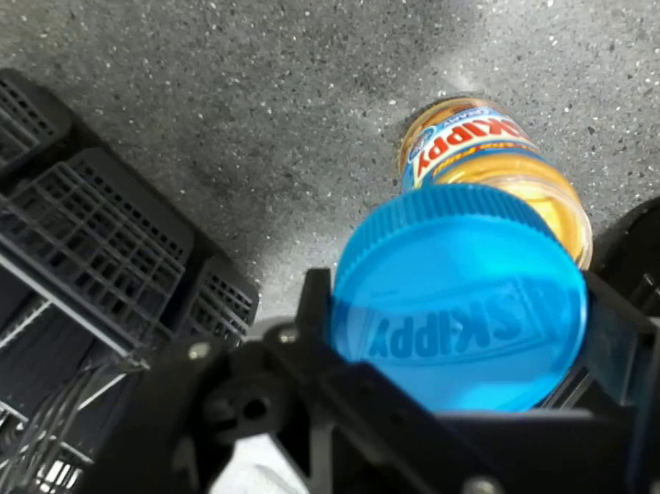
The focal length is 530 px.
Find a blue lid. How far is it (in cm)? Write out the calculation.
Pixel: (460, 311)
Opposite edges: (355, 231), (571, 364)
Size in pixels = √((571 − 355)² + (364 − 231)²) = 254 px
Real size ≈ 7.3 cm
Depth = focal length × real size / size in pixels = 530 × 7.3 / 254 = 15.2 cm
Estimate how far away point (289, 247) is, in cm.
35.3
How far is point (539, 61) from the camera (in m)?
0.295
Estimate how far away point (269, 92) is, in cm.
30.5
